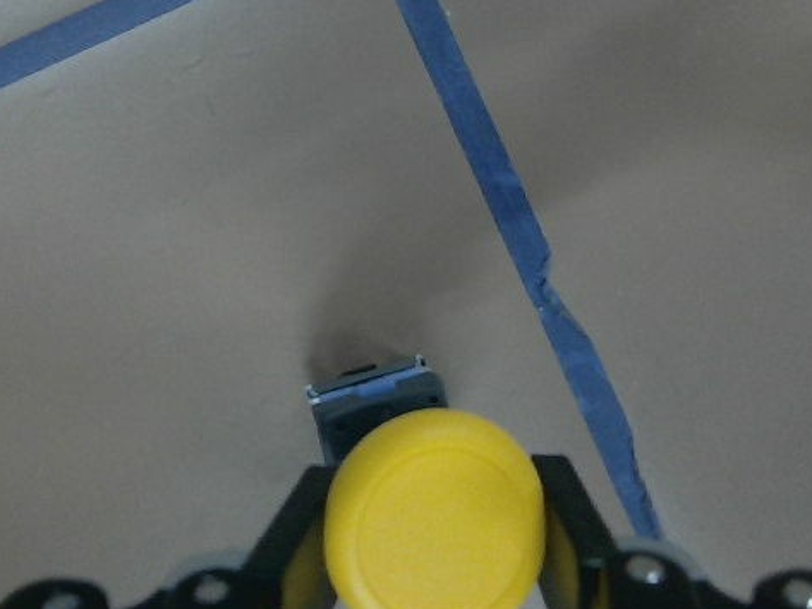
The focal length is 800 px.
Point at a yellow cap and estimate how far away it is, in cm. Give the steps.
Pixel: (433, 510)
Endpoints: (327, 519), (543, 519)
Span in the image = 543 - 327 = 216 px
Physical span ≈ 3.8 cm
Distance from the camera = focal length · physical span / span in the image = 800 · 3.8 / 216 = 14.1 cm
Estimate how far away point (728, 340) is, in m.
0.21
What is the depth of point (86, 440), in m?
0.21
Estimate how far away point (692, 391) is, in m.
0.21
